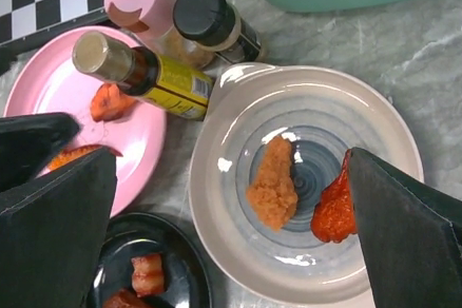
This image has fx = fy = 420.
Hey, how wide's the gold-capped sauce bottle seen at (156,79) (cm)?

3.5

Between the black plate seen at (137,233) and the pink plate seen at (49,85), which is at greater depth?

pink plate

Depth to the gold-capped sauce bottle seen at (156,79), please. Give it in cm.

29.4

